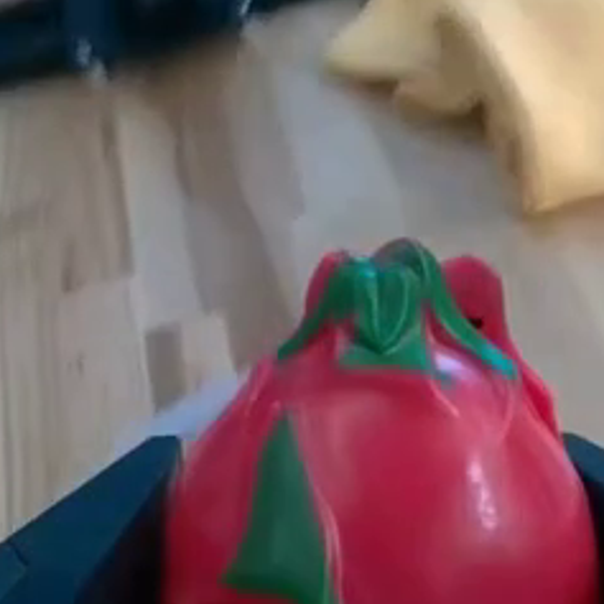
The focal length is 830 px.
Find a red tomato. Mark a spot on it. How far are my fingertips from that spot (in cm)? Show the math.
Where the fingertips would meet: pixel (373, 475), depth ≈ 10.9 cm
Red tomato: pixel (383, 595), depth ≈ 7.4 cm
Ahead = object depth - fingertip depth = 7.4 - 10.9 = -3.5 cm
Right of the fingertips ≈ -0.2 cm
Down from the fingertips ≈ 0.5 cm
Distance = sqrt(ahead^2 + right^2 + down^2) = sqrt((-3.5)^2 + (-0.2)^2 + 0.5^2) = 3.5 cm
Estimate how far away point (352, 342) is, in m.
0.09
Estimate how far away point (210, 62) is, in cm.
54.0
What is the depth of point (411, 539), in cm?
7.5
